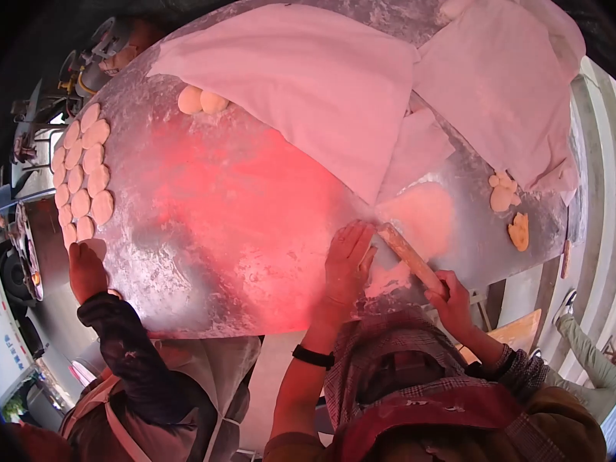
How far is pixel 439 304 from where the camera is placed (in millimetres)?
355

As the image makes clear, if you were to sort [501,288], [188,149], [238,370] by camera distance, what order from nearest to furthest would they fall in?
[188,149]
[238,370]
[501,288]

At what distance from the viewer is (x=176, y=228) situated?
0.48 metres

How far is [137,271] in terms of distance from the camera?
51.7 cm

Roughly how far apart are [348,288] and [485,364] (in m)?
0.30

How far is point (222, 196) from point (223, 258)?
0.13m

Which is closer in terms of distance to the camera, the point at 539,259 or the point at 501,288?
the point at 539,259

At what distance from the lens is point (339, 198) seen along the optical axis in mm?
424

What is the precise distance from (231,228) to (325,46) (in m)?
0.38

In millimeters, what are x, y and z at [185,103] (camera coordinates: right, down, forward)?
(-257, -267, 390)

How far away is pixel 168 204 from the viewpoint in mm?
469

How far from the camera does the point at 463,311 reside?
1.059 ft

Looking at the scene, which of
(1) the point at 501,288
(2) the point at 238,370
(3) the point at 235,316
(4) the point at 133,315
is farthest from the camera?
(1) the point at 501,288

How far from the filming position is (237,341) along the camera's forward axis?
2.608ft

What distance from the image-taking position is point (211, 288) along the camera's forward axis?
0.49 meters

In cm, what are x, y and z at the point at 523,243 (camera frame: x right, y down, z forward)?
(48.5, 1.8, 36.5)

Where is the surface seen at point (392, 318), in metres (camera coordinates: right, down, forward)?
(0.225, 0.233, 0.574)

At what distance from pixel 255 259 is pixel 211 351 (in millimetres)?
444

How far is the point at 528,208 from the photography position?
37.0 cm

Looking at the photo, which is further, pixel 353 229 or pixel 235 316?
pixel 235 316

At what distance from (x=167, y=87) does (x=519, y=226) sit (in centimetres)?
86.5

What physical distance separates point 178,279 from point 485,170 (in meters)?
0.73

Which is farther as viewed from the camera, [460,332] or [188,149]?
[188,149]
